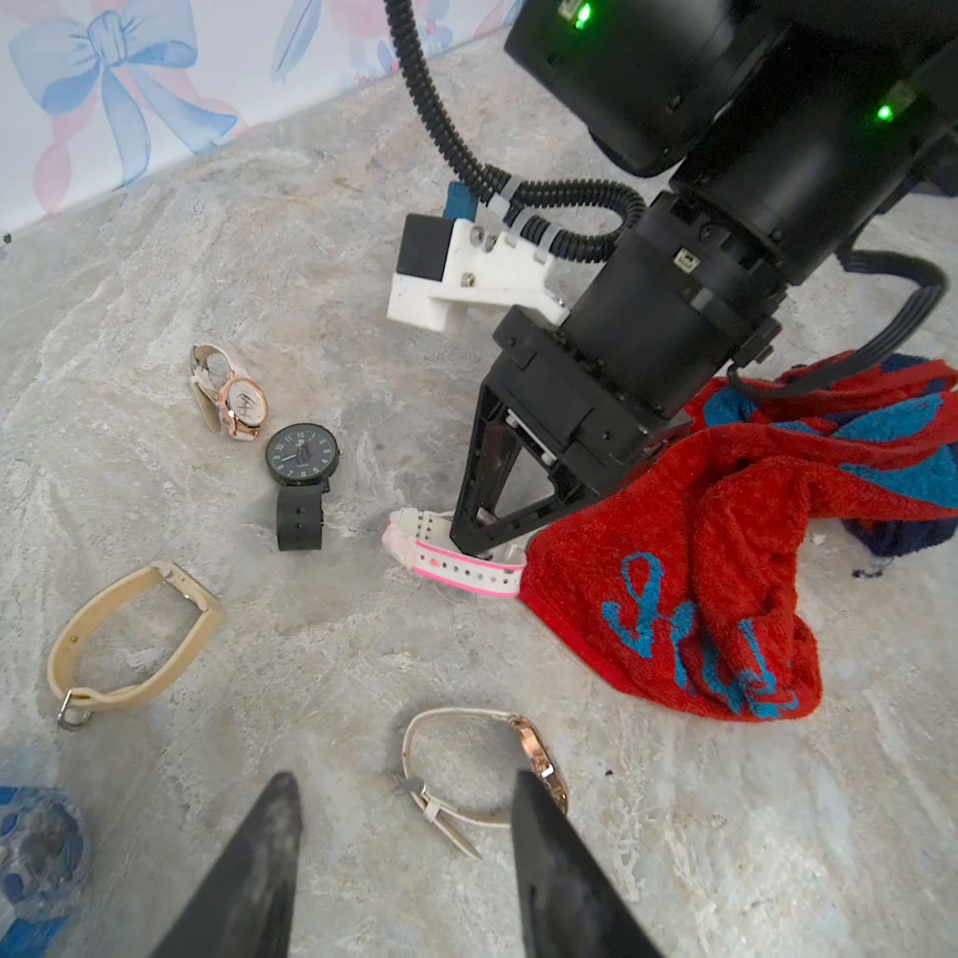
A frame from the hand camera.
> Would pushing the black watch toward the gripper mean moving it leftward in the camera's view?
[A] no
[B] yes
[A] no
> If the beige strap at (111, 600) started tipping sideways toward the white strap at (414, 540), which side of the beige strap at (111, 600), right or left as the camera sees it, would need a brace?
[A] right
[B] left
[A] right
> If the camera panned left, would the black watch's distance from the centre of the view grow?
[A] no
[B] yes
[A] no
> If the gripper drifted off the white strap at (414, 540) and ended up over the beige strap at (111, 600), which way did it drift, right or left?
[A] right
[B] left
[B] left
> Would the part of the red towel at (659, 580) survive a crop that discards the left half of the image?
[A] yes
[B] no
[A] yes
